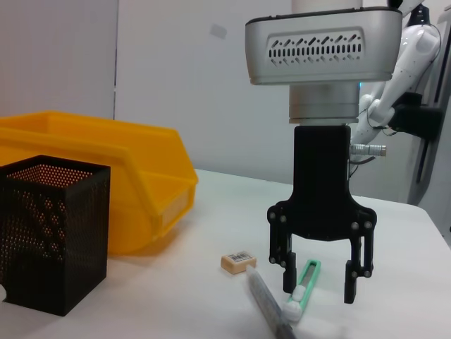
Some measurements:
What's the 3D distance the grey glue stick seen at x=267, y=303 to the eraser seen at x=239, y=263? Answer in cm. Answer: 7.3 cm
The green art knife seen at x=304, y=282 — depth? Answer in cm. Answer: 43.4 cm.
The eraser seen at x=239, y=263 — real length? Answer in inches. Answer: That's around 1.5 in.
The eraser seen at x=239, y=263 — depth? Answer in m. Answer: Its depth is about 0.446 m.
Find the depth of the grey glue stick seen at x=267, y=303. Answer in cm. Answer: 37.9 cm, roughly.
